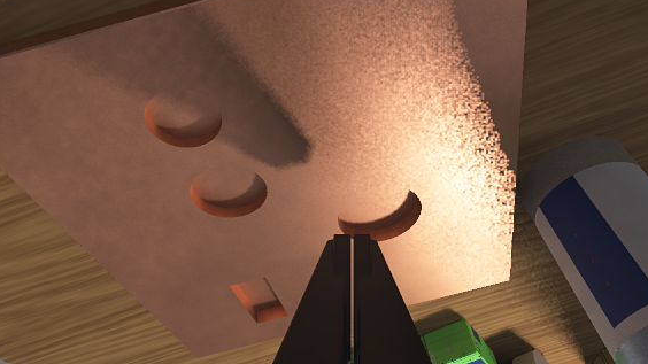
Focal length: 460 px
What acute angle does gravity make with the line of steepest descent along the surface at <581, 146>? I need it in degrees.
0
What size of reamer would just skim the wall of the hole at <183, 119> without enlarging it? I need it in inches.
0.9
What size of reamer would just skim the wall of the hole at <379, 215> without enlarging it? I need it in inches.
1.3
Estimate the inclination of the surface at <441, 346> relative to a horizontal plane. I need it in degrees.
90
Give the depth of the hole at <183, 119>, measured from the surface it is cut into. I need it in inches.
0.2
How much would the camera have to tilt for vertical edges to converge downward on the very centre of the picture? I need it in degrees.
45
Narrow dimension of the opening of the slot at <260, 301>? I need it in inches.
0.6
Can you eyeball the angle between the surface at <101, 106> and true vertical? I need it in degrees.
90
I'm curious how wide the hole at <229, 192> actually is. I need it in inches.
1.0
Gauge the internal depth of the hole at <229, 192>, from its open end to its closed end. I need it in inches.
0.2
